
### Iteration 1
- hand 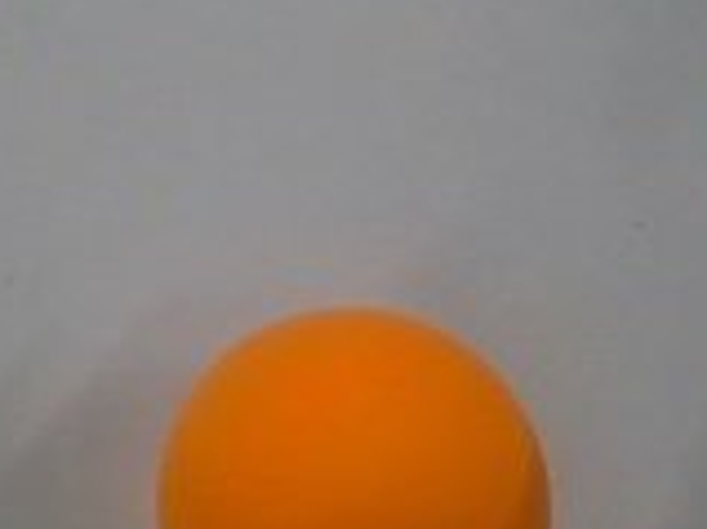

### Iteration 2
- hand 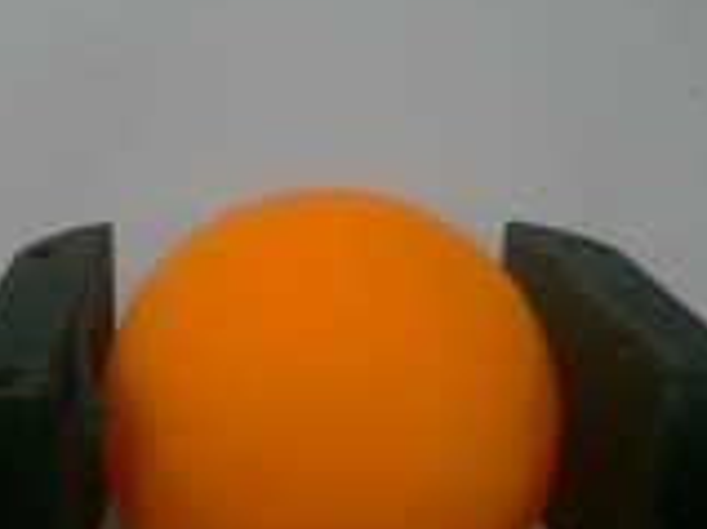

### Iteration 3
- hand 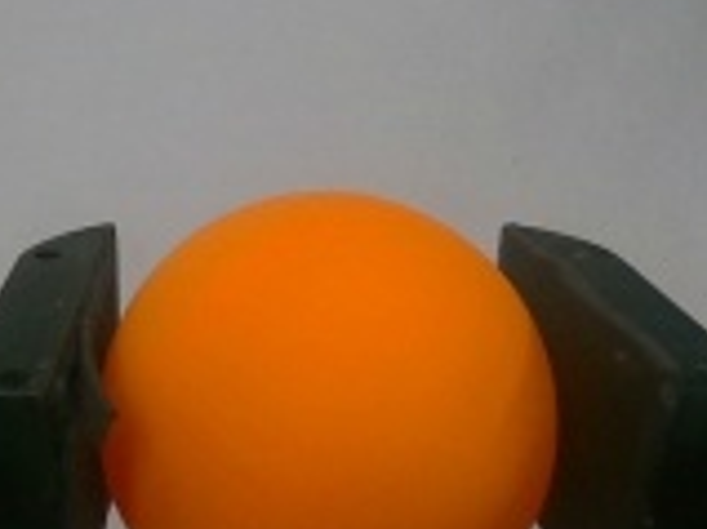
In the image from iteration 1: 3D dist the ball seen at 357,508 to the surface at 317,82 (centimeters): 8.8
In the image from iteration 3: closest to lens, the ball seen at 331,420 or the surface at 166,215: ball seen at 331,420
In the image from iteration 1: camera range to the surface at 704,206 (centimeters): 16.3
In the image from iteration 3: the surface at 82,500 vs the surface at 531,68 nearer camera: surface at 82,500
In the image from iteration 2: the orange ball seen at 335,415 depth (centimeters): 7.3
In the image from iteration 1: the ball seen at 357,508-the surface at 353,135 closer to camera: ball seen at 357,508
